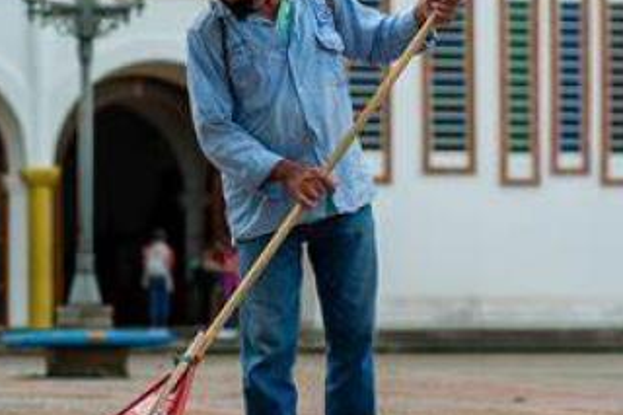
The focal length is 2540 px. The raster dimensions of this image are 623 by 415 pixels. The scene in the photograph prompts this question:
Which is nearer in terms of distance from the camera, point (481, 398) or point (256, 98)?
point (256, 98)

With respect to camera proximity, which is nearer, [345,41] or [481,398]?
[345,41]

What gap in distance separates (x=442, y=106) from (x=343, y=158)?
981 inches

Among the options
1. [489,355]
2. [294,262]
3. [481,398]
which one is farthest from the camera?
[489,355]

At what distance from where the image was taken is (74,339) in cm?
1967

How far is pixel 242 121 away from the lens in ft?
22.4

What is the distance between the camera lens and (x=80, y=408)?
13741mm

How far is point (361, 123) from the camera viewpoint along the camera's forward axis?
6594mm

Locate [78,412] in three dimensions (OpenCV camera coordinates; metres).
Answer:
(-1.21, 1.06, 13.23)

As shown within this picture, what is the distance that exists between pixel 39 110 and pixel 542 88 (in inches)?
247

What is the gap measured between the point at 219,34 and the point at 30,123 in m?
24.4

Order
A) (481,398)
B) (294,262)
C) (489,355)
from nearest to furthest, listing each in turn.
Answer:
(294,262)
(481,398)
(489,355)

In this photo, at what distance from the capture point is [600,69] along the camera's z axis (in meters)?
31.9

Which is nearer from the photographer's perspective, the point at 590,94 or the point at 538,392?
the point at 538,392

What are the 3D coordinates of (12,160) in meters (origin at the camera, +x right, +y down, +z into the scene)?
(-3.69, -0.58, 31.31)

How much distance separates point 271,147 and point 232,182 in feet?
0.46

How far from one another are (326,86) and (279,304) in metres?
0.61

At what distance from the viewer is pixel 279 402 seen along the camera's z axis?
6.62 m

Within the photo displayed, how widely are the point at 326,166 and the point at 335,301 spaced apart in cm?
41

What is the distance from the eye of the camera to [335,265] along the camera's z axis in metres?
6.80

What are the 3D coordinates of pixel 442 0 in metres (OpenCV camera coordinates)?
(0.35, -0.55, 6.81)

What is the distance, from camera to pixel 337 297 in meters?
6.79

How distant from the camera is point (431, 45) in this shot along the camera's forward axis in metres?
6.82
